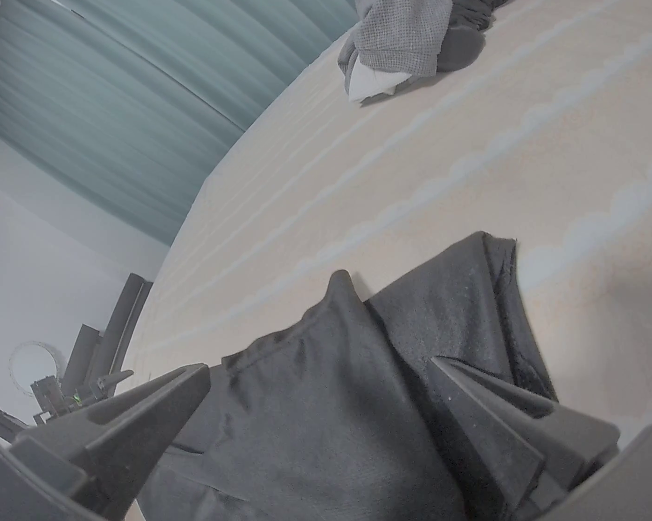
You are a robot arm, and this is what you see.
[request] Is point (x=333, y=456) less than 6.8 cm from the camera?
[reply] No.
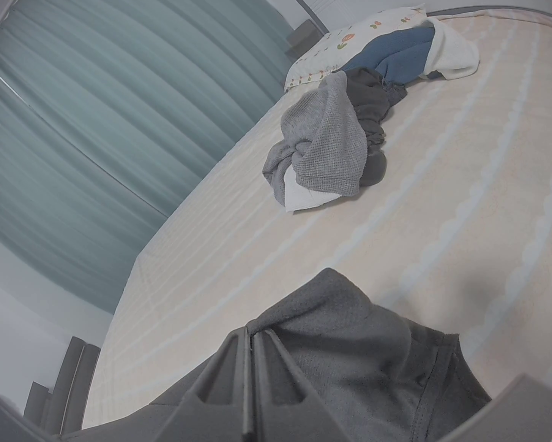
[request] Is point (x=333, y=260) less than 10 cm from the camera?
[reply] No.
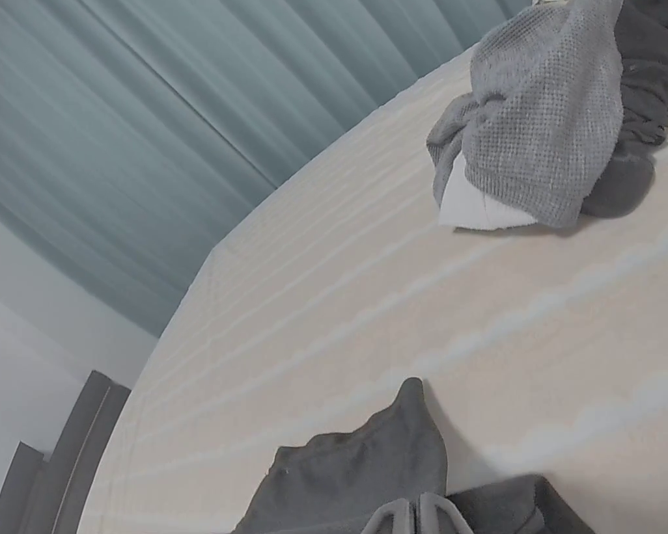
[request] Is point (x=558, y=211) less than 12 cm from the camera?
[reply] No.
